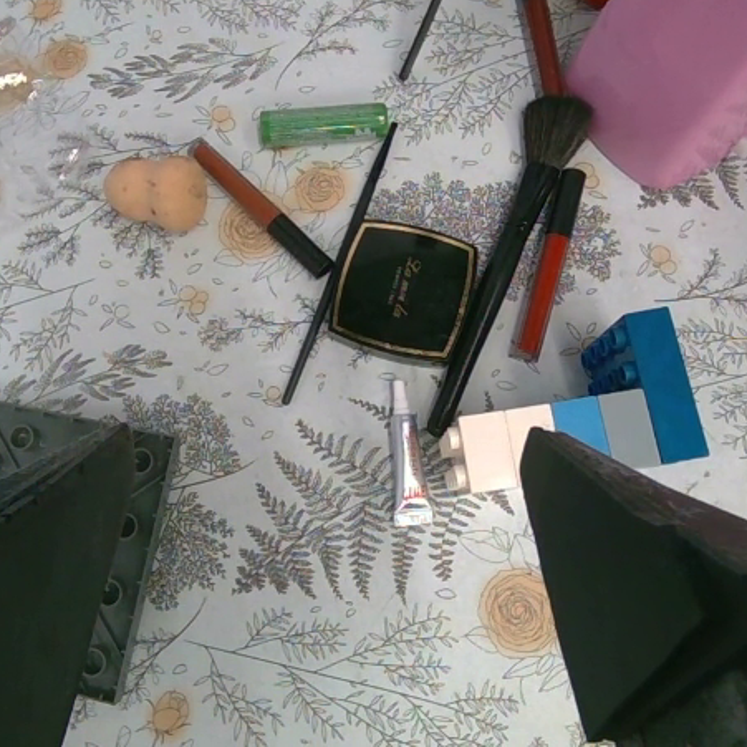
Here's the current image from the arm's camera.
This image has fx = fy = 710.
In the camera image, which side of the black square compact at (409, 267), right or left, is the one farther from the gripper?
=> right
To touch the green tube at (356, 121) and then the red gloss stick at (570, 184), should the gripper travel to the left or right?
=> right
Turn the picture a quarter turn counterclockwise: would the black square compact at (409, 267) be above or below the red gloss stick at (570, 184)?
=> below
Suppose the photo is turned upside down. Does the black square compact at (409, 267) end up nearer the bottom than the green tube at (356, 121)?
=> no
